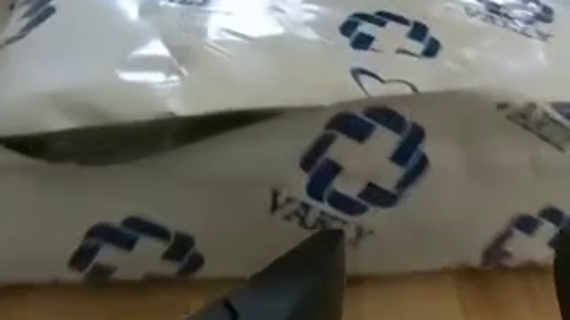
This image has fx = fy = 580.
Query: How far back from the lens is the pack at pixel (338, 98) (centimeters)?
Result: 10.4 cm
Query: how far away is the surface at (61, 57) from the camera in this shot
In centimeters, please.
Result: 10.6 cm
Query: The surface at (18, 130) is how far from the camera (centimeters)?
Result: 9.8 cm
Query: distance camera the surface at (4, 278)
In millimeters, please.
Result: 119 mm
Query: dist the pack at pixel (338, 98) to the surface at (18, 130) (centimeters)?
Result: 5.2 cm
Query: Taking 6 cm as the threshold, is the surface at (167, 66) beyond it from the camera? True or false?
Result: True
